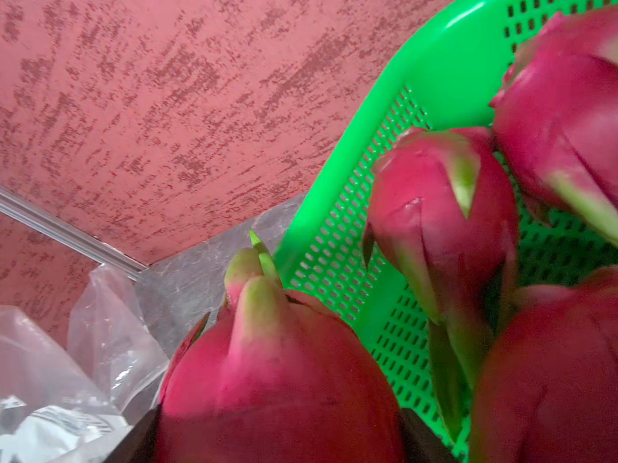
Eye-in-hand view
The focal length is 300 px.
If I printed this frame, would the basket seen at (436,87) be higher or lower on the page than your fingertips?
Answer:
higher
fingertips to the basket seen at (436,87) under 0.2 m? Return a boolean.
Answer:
false
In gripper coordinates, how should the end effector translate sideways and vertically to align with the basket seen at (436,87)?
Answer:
0.124 m to the right / 0.097 m up
